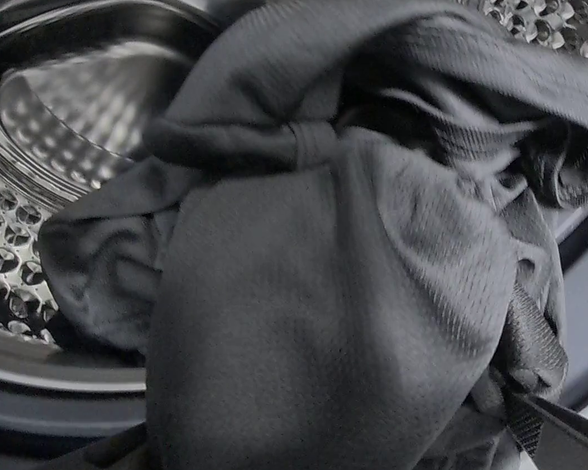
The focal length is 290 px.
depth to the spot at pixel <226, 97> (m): 0.07
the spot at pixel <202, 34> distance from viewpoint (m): 0.19
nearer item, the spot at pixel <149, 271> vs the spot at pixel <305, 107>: spot at pixel <305, 107>
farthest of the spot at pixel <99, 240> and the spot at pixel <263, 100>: spot at pixel <99, 240>
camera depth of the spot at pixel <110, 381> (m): 0.10
